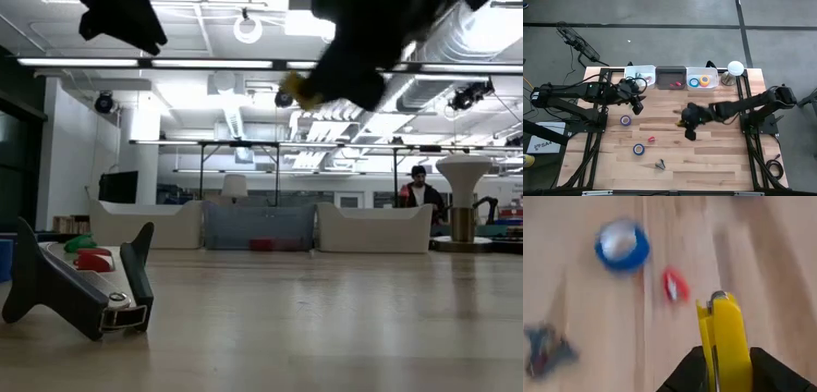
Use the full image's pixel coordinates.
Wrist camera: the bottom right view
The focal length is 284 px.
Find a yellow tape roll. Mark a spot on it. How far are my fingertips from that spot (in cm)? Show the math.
Where the fingertips would meet: pixel (730, 358), depth ≈ 10.9 cm
Yellow tape roll: pixel (724, 349), depth ≈ 9.4 cm
Ahead = object depth - fingertip depth = 9.4 - 10.9 = -1.5 cm
Right of the fingertips ≈ -0.3 cm
Down from the fingertips ≈ -0.5 cm
Straight-line distance = sqrt(ahead^2 + right^2 + down^2) = sqrt((-1.5)^2 + (-0.3)^2 + (-0.5)^2) = 1.6 cm
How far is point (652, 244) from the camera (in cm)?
35.7
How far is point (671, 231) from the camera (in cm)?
36.2
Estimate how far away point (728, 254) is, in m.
0.330
